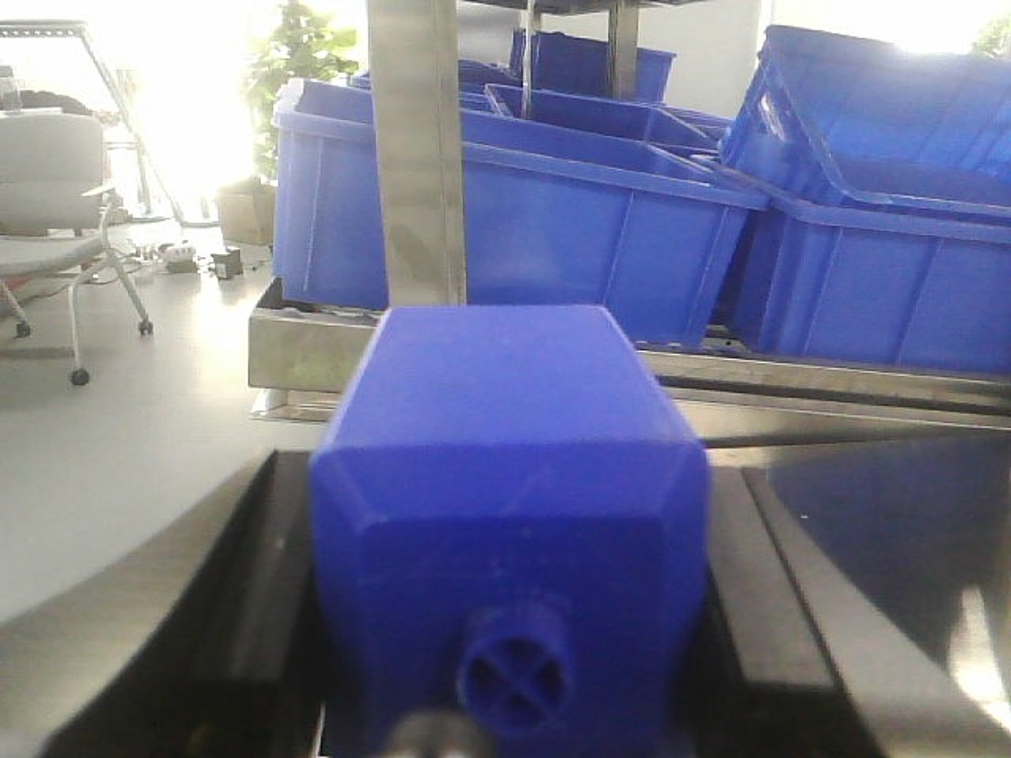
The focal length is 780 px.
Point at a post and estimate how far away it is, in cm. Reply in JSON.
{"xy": [419, 160], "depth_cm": 57.6}
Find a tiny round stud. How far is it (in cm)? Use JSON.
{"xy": [514, 675], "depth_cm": 7.9}
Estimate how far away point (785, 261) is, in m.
0.764
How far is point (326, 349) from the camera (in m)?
0.672
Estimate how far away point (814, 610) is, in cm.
8.1
